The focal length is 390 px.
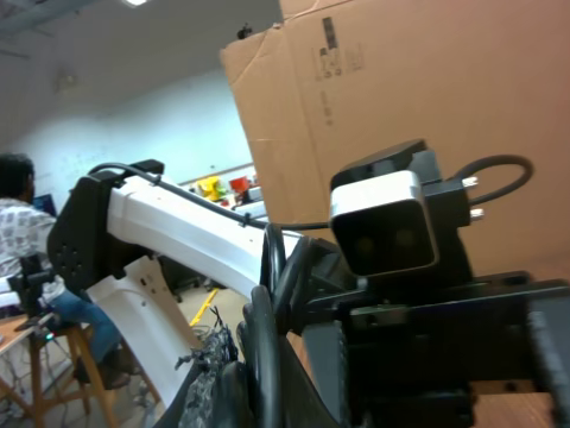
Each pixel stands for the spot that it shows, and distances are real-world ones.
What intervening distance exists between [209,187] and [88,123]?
1.279 m

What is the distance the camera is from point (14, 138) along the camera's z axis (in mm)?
3440

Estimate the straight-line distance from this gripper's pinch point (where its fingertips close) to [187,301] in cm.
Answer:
356.0

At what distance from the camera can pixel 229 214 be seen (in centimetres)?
34.3

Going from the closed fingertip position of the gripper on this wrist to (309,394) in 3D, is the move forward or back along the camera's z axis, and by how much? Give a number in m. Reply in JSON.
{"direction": "back", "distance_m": 0.030}

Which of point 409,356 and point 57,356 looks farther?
point 57,356

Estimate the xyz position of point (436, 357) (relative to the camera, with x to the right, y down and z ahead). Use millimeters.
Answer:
(74, 70, 194)

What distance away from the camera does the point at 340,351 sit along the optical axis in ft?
0.588

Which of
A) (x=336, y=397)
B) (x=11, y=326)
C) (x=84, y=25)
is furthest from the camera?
(x=84, y=25)

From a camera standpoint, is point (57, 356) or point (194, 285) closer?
point (57, 356)

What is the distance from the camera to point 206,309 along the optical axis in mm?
3158

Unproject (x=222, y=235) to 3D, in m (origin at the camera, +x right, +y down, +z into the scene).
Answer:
(-0.052, 0.018, 0.315)

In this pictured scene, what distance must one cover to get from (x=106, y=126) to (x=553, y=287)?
3.821 meters

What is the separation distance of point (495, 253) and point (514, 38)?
1.527 ft

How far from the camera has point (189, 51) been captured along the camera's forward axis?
3.352 metres

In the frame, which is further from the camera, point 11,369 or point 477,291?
point 11,369

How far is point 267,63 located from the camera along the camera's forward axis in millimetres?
840

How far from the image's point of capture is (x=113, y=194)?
336 mm

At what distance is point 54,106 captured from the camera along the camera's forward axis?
11.174 ft

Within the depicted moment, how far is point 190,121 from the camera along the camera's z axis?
346.2 cm

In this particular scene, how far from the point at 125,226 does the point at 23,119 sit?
3.933 metres

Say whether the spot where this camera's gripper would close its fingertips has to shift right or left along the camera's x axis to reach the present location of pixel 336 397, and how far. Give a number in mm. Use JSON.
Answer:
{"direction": "right", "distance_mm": 27}

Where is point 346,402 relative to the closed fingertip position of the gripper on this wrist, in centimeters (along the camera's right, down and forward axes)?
(3.1, 4.4, 6.6)

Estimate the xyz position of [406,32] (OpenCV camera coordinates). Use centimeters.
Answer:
(25.5, -38.2, 82.4)

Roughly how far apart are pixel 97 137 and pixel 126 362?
2260 millimetres

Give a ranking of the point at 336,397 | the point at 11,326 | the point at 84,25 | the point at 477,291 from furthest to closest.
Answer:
the point at 84,25
the point at 11,326
the point at 477,291
the point at 336,397

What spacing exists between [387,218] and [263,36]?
2.530 ft
